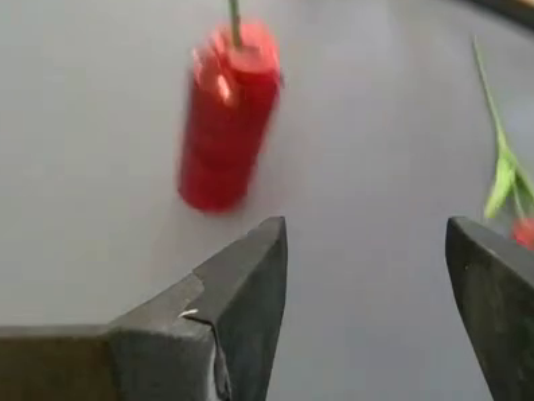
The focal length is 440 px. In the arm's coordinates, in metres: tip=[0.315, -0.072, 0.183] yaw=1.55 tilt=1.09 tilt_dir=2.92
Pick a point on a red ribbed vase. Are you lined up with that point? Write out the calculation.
Red ribbed vase: pixel (223, 119)
Where the gripper would land if it went straight down: (226, 399)
Offset right in the picture ≈ -0.037 m
Offset up in the picture ≈ 0.114 m
Picture right, in the arm's axes = (cos(yaw), sin(yaw)) = (cos(1.55), sin(1.55)) = (0.021, 1.000)
Picture up, in the arm's axes = (-sin(yaw), cos(yaw)) = (-1.000, 0.021)
Move = offset right × picture right + offset up × picture up = -0.037 × (0.021, 1.000) + 0.114 × (-1.000, 0.021) = (-0.115, -0.035) m
Goal = tip + move = (0.315, -0.072) + (-0.115, -0.035) = (0.200, -0.107) m
Length of the move = √((-0.115)² + (-0.035)²) = 0.120 m
Lined up (within 0.02 m)? 0.120 ≥ 0.02, so no
